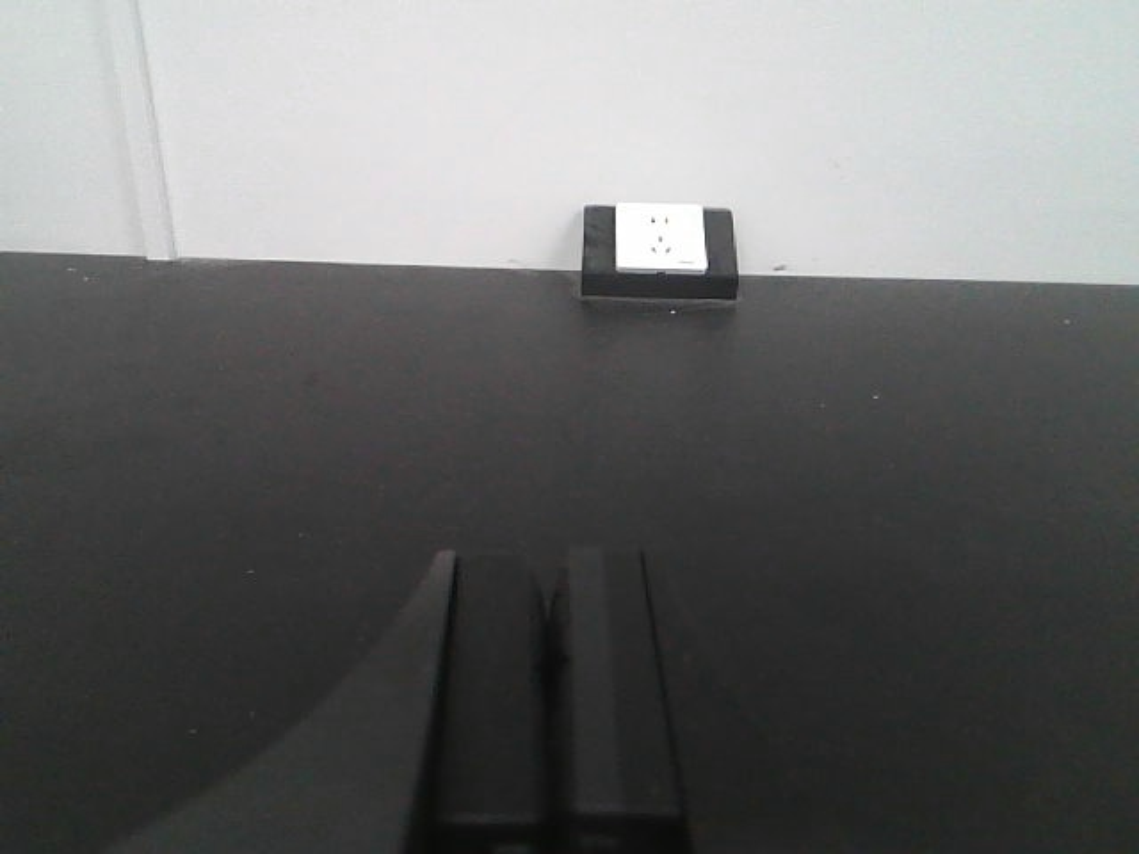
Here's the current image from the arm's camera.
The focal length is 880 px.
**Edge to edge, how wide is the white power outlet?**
about 8.2 centimeters

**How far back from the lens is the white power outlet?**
about 82.4 centimeters

